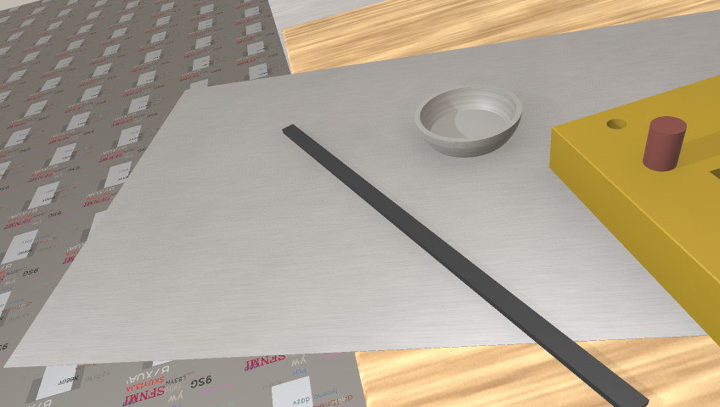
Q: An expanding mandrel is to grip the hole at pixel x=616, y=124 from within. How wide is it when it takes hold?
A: 0.3 inches
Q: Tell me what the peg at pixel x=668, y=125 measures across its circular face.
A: 0.5 inches
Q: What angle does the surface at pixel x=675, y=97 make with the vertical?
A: 90°
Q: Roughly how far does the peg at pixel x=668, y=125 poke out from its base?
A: 0.7 inches
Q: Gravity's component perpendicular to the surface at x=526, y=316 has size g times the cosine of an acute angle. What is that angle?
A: 0°
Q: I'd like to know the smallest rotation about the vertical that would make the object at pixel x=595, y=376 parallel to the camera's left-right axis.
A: 56°
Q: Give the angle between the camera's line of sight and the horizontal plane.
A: 40°
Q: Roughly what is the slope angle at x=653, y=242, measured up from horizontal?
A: 90°
